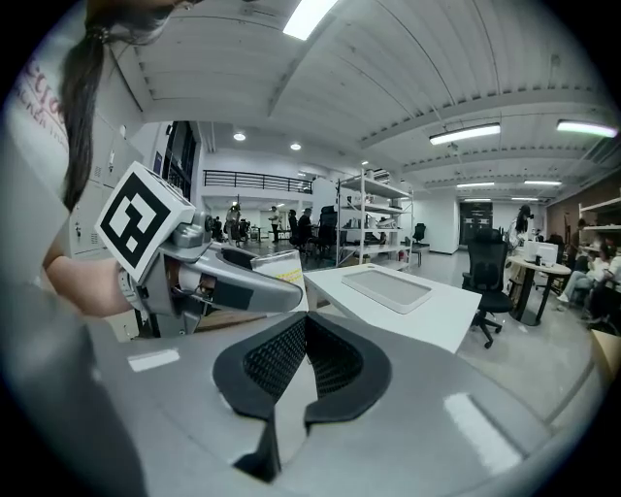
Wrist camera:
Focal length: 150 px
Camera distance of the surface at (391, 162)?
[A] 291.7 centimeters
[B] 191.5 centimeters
A
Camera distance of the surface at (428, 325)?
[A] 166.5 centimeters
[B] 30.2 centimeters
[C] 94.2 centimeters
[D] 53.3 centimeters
B
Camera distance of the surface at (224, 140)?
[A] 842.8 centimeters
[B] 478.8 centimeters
B
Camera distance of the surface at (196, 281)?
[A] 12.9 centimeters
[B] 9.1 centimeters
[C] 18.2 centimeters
B
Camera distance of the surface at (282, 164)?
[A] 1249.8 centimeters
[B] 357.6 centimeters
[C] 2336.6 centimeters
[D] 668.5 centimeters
D
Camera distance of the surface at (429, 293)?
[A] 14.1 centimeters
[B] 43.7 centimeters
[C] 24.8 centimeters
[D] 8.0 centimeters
B
